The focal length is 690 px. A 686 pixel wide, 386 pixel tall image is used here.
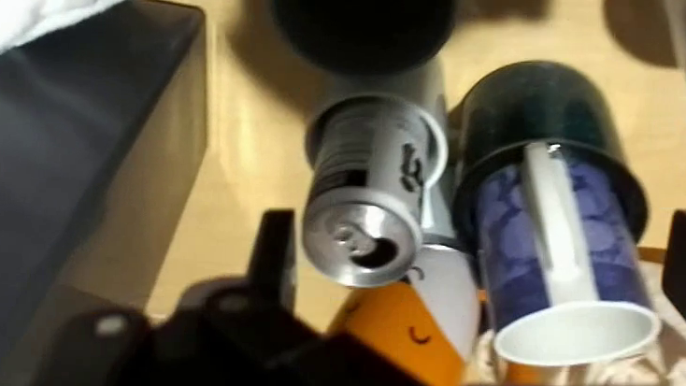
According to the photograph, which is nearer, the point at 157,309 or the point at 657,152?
the point at 657,152

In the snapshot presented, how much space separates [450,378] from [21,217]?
0.792 ft

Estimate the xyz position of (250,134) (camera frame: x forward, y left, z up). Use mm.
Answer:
(483, 65, 42)

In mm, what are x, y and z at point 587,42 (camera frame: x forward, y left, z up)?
(402, -145, 90)

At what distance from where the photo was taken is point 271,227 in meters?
0.145

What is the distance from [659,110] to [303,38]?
0.780 feet

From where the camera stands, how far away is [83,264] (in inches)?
11.17

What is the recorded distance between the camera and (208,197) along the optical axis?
531 mm

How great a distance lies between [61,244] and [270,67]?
0.211 m

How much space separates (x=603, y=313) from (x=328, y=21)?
201 millimetres

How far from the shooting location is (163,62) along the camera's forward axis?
14.78 inches

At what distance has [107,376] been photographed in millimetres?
97

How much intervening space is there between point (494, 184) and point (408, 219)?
0.084 m

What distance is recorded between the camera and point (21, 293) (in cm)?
25.0

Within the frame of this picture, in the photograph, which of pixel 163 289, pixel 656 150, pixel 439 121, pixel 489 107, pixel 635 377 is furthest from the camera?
pixel 163 289

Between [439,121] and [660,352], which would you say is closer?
[439,121]

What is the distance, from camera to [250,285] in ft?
0.396

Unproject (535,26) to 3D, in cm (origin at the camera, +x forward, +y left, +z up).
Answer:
(40.0, -11.3, 9.9)

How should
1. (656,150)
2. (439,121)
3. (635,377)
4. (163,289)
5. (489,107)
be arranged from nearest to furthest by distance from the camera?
(439,121), (489,107), (656,150), (635,377), (163,289)

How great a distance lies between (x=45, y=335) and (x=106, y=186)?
0.232ft

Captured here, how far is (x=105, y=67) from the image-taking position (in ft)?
1.168

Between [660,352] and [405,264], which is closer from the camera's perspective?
[405,264]

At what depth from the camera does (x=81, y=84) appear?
34.2 cm
